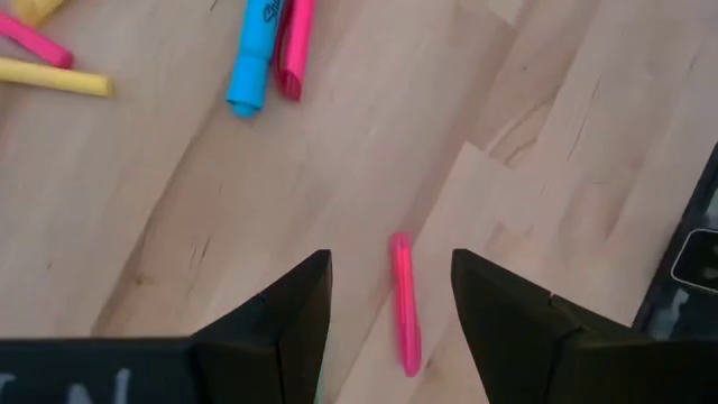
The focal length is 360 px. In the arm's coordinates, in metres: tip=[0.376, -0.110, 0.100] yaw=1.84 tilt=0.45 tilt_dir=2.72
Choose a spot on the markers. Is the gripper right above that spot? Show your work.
Markers: at (405, 303)
Where the gripper would land: (327, 237)
Error right in the picture: about 0.046 m
Error up in the picture: about -0.041 m
Picture right, in the arm's axes = (cos(yaw), sin(yaw)) = (cos(1.84), sin(1.84)) = (-0.266, 0.964)
Picture up, in the arm's axes = (-sin(yaw), cos(yaw)) = (-0.964, -0.266)
Move = error right * picture right + error up * picture up = 0.046 * (-0.266, 0.964) + (-0.041) * (-0.964, -0.266) = (0.027, 0.055) m
New position = tip + move = (0.376, -0.110) + (0.027, 0.055) = (0.403, -0.055) m
Length of the move = sqrt(0.027^2 + 0.055^2) = 0.061 m
Lined up (within 0.02 m)? 0.061 >= 0.02, so no
